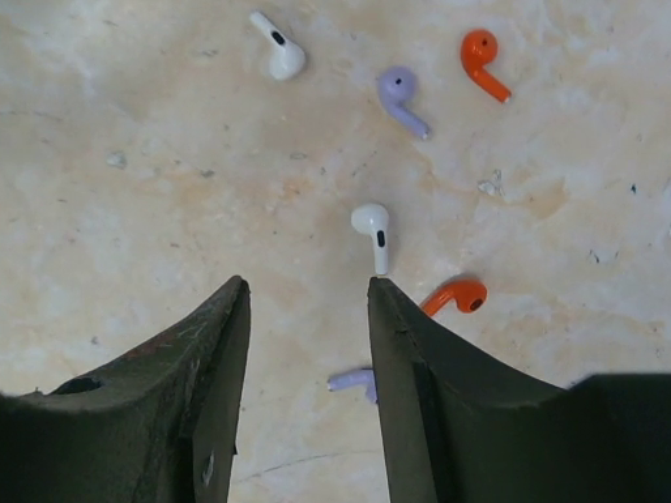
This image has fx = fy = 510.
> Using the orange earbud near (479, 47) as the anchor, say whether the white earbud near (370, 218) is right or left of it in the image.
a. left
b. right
a. left
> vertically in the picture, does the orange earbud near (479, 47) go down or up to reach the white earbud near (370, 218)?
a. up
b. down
b. down
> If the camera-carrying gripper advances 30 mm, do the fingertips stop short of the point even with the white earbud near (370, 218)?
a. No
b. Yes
b. Yes
